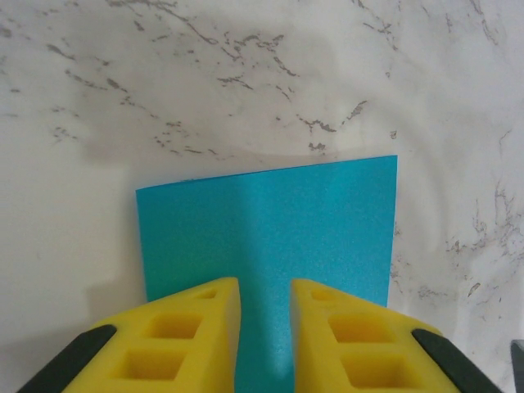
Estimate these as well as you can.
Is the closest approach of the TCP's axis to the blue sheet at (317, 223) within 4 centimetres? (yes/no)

Yes.

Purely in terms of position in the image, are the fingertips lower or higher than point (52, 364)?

Higher.

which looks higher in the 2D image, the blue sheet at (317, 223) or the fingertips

The blue sheet at (317, 223).

